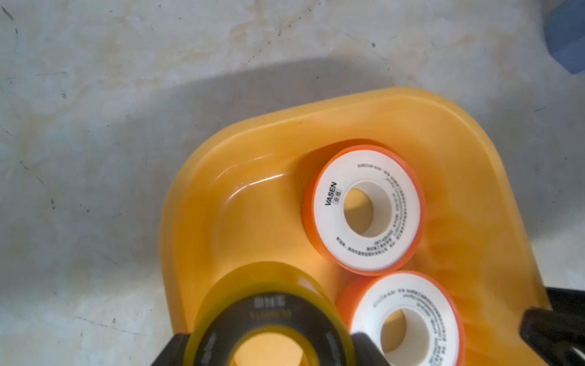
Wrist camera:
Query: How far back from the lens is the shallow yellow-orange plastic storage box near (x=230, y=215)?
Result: 17.3 centimetres
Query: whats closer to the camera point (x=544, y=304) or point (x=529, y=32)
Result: point (x=544, y=304)
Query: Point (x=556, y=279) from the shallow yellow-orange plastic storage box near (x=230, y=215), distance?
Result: 24.5 centimetres
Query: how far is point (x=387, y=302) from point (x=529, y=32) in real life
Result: 24.9 centimetres
